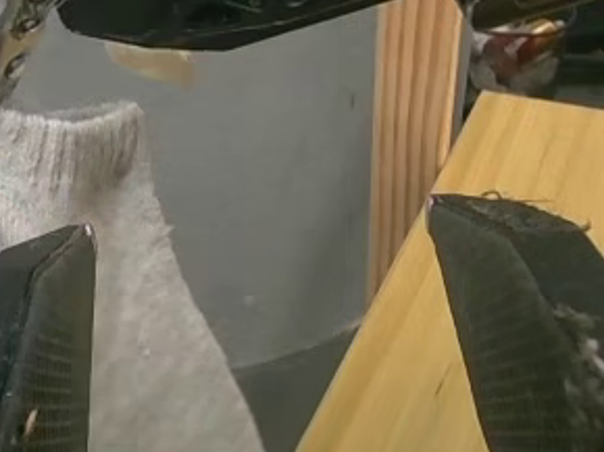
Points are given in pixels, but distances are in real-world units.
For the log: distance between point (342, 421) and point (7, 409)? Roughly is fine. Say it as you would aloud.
Thirty-one centimetres
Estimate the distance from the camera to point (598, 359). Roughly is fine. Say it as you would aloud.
Seven centimetres
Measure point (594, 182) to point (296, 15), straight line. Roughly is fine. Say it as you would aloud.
Thirty-nine centimetres
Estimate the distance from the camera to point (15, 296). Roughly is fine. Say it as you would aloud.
Eight centimetres
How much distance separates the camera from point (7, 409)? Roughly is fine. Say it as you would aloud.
Six centimetres
